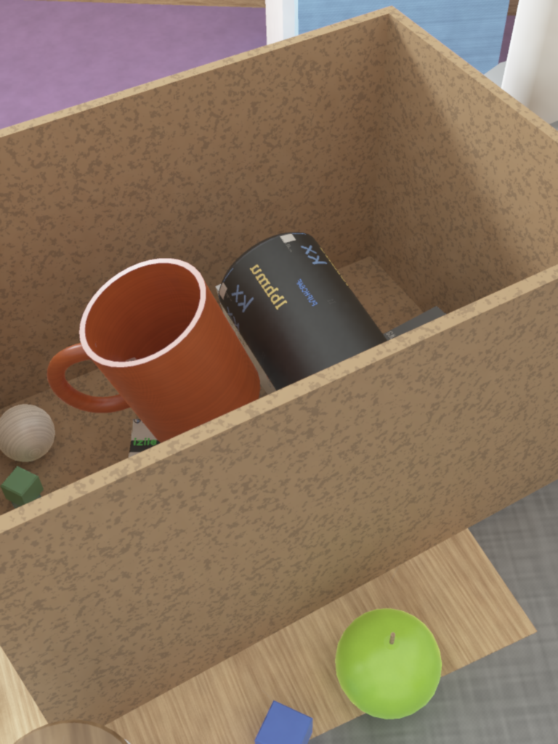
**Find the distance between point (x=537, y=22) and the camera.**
0.541 m

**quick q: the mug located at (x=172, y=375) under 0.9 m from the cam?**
Yes

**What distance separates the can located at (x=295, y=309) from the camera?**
0.535 m

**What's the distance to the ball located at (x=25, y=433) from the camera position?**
0.610 m

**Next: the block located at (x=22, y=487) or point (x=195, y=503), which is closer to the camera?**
Point (x=195, y=503)

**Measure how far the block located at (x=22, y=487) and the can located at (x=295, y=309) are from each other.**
0.222 m

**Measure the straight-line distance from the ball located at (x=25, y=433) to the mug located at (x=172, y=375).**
0.184 m

